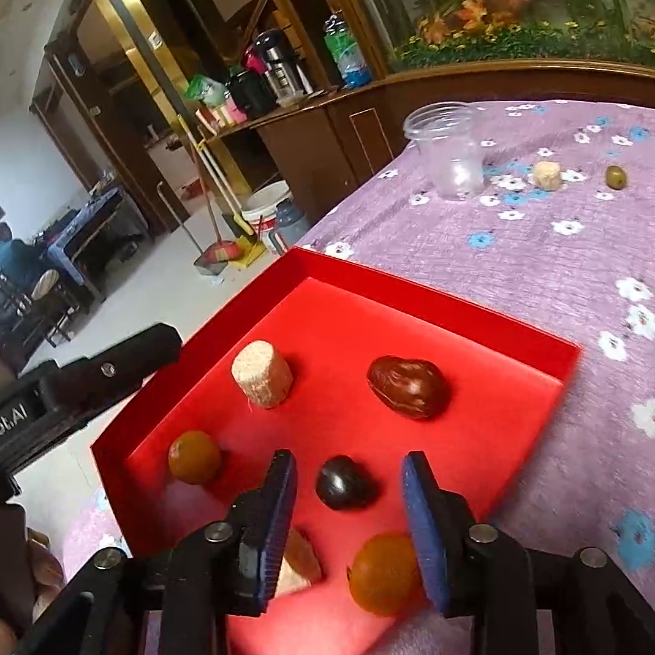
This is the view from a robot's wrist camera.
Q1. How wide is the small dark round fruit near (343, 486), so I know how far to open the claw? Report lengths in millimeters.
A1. I'd put it at 30 mm.

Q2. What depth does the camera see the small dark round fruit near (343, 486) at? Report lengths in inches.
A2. 6.8 in or so.

